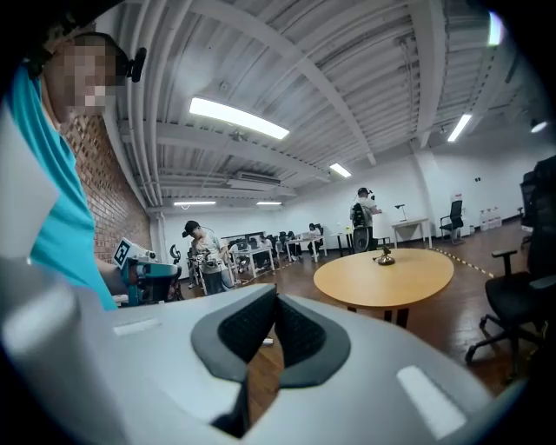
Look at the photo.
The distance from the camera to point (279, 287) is 2.57 m.
